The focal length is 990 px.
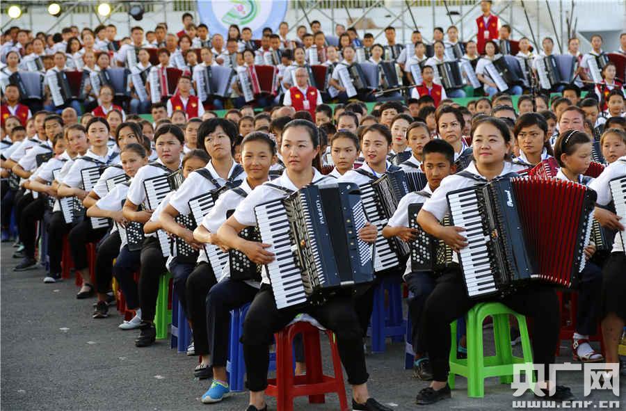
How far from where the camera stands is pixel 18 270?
33.4 ft

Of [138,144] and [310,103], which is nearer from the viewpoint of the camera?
[138,144]

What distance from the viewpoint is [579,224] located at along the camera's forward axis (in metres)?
4.84

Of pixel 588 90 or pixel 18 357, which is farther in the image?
pixel 588 90

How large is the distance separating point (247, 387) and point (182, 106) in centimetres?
1025

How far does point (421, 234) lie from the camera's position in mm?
5473

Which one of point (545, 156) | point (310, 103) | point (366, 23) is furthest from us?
point (366, 23)

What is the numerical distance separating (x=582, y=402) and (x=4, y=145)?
30.3ft

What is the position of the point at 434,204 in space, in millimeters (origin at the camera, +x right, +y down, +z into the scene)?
(627, -4, 5133)

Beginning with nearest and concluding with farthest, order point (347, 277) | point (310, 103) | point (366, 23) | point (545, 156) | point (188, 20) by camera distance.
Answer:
point (347, 277), point (545, 156), point (310, 103), point (188, 20), point (366, 23)

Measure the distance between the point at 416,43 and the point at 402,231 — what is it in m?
12.2

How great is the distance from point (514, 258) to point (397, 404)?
3.16ft

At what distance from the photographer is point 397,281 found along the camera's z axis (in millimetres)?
6383

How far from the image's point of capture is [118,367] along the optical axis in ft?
19.9

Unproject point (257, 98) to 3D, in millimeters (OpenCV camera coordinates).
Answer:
(-915, -1751, 16234)

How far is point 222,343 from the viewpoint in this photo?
5309 mm

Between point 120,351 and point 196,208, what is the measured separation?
1472mm

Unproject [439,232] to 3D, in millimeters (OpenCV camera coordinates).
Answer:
(633, 135, 4949)

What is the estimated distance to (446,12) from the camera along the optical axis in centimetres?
2270

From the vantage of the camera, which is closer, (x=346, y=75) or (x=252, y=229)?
(x=252, y=229)

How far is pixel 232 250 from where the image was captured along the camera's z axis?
5.07m

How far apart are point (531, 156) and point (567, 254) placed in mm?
1970

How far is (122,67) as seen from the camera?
53.5ft
